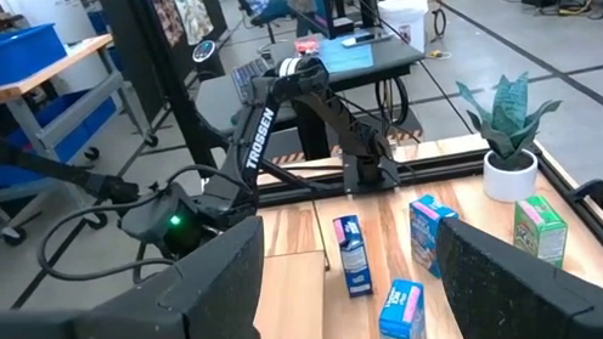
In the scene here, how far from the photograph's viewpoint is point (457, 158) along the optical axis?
36.80 inches

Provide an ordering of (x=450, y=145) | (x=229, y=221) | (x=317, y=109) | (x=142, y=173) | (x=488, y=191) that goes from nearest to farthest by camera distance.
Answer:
1. (x=229, y=221)
2. (x=317, y=109)
3. (x=488, y=191)
4. (x=450, y=145)
5. (x=142, y=173)

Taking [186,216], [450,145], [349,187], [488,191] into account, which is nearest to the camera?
[186,216]

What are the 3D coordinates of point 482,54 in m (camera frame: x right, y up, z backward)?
(1.916, 1.225, -4.087)

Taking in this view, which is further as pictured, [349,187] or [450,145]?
[450,145]

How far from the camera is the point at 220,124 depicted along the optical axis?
1.330 metres

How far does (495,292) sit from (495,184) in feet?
2.618

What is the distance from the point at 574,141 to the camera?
2.470m

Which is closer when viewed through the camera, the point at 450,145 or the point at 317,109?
the point at 317,109

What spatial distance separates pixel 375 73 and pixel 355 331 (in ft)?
2.869

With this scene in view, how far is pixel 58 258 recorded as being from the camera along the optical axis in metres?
2.545

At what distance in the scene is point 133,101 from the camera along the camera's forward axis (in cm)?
379.9

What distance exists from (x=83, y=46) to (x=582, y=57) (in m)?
4.248

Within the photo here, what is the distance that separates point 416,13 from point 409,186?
3.732 meters

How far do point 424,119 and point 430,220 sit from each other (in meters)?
2.619

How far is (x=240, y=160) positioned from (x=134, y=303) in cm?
49.5

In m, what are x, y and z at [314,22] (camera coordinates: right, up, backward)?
(0.049, 0.544, -1.452)

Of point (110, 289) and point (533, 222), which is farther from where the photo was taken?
point (110, 289)

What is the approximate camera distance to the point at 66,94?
3159 mm

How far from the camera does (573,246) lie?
660mm

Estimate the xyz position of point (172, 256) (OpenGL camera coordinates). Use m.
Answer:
(-0.154, -0.105, -0.477)

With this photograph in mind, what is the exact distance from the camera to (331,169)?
1.036 m

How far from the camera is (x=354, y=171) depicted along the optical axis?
95.9 cm
